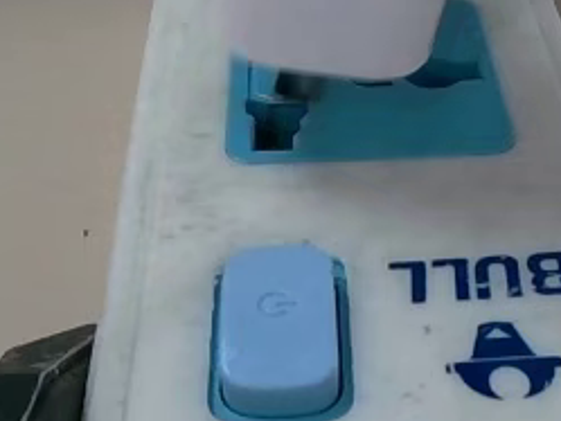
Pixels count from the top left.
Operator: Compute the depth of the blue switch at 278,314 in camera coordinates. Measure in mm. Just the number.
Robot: 79
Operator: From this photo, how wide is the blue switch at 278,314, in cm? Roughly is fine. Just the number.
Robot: 1
